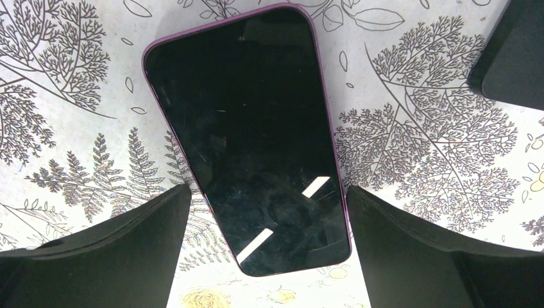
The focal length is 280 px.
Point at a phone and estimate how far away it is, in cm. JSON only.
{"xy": [233, 72], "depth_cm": 11.2}
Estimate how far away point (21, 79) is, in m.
0.122
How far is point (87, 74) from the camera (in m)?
0.121
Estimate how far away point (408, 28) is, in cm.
11.4
